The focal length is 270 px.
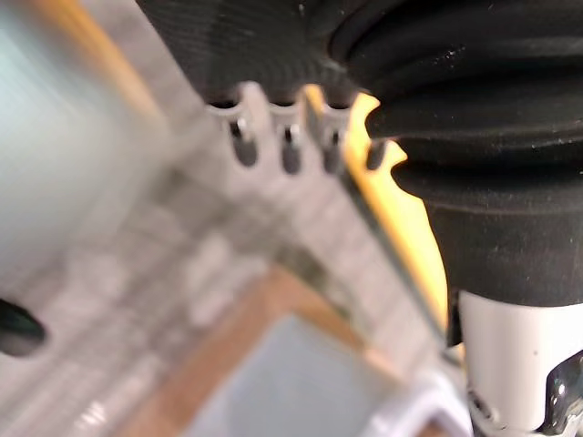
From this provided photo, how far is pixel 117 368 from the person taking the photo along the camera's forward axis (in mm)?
537

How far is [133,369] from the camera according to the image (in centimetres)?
55.3

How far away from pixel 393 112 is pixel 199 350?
653 mm

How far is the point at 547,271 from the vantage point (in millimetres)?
68

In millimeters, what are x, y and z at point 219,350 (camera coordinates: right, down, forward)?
(-165, 256, 564)

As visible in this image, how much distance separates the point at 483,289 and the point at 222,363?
1.825 feet

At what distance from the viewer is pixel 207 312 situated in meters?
0.618

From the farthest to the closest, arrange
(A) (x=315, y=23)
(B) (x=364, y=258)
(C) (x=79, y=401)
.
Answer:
(B) (x=364, y=258) > (C) (x=79, y=401) > (A) (x=315, y=23)

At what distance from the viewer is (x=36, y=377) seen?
1.542 ft

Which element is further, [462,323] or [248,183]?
[248,183]

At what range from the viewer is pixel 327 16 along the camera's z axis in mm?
58

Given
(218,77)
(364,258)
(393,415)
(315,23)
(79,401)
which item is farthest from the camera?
(364,258)

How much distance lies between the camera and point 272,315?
0.553 metres

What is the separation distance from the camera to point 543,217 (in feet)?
0.201

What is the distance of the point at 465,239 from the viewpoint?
0.253 ft

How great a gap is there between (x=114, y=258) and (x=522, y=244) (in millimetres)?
598

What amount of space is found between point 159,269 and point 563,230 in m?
0.602

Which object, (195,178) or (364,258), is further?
(364,258)

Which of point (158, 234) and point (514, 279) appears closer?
point (514, 279)

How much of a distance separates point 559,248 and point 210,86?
0.353ft

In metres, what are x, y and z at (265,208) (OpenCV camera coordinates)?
(-0.080, -0.042, 0.647)

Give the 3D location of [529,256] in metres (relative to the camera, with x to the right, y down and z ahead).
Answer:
(0.057, 0.008, 0.068)

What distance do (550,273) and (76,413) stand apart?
0.732m
